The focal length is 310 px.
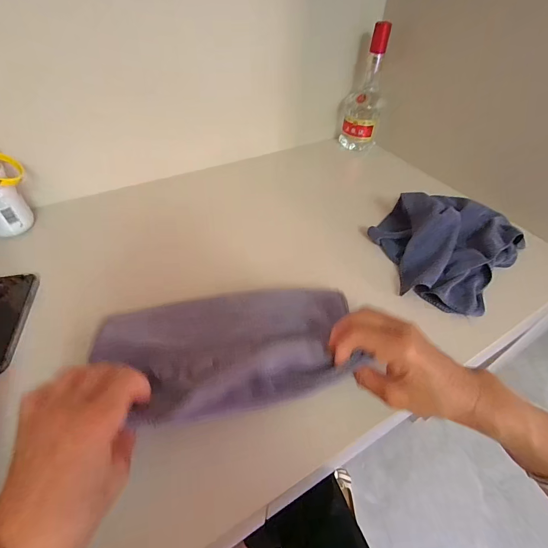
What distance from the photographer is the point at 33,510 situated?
176 mm

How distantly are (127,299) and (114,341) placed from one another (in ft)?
1.652

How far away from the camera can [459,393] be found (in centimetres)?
25.6

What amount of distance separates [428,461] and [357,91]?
1.063 m

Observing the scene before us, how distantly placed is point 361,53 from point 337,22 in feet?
0.264

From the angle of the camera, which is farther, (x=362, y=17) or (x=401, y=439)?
(x=401, y=439)

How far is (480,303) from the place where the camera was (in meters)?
0.421

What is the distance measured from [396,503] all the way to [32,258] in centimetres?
110.7

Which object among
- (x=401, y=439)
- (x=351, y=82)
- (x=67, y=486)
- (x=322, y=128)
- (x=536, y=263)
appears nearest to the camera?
(x=67, y=486)

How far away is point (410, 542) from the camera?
32.84 inches

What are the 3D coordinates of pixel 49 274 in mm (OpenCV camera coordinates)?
(-460, 0, 634)

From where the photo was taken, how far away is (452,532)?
851mm

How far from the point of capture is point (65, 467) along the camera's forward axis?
189mm

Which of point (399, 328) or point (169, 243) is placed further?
point (169, 243)

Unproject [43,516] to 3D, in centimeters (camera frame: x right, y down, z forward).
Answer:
(-13.1, 13.7, 17.6)

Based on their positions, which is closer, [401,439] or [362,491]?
[362,491]

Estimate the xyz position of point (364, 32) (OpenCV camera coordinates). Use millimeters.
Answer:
(192, -514, 659)

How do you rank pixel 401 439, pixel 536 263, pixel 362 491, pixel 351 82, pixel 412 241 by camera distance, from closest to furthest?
1. pixel 412 241
2. pixel 536 263
3. pixel 351 82
4. pixel 362 491
5. pixel 401 439

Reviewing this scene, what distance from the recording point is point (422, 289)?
1.424 ft

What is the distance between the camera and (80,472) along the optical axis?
19.3cm

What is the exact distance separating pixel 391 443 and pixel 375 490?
13.9 centimetres

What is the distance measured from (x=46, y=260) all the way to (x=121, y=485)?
57.2 centimetres

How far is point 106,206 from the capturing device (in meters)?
0.707
